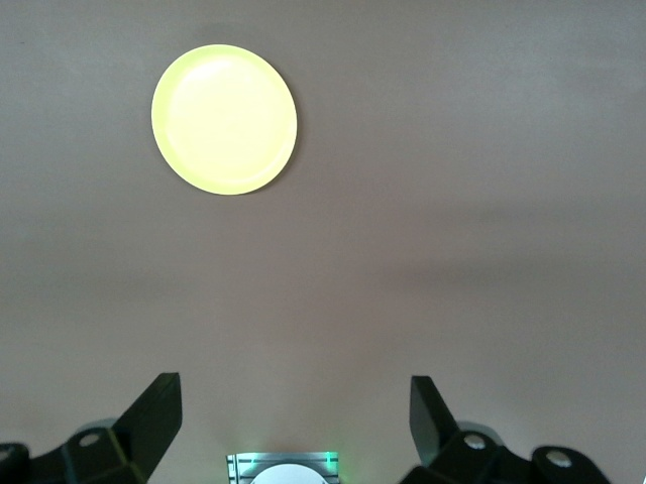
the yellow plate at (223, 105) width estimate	18.4 cm.
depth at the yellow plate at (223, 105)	50.4 cm.
